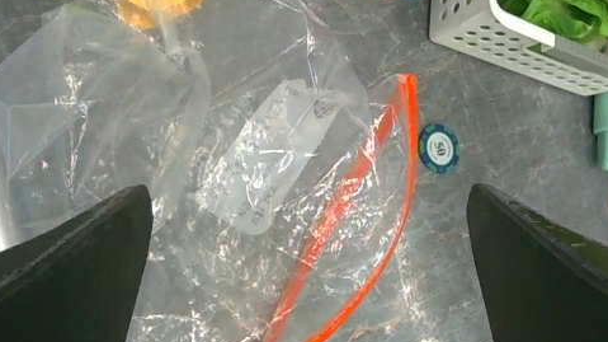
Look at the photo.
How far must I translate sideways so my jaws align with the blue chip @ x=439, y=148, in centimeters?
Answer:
right by 10.2
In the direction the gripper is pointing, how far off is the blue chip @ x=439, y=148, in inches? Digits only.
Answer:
7.3
